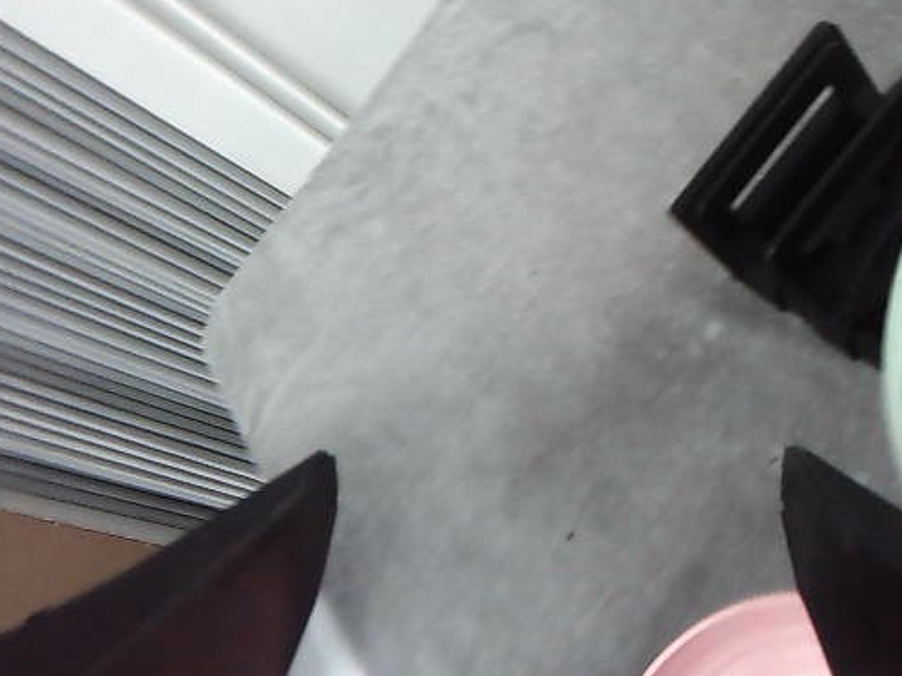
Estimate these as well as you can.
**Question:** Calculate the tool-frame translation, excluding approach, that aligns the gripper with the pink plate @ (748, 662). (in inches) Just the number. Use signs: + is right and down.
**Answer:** [3.2, 8.1]

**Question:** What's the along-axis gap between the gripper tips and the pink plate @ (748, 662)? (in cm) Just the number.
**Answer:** 16.2

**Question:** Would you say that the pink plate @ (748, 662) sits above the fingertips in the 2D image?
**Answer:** no

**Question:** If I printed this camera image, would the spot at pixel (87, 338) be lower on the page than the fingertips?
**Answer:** no

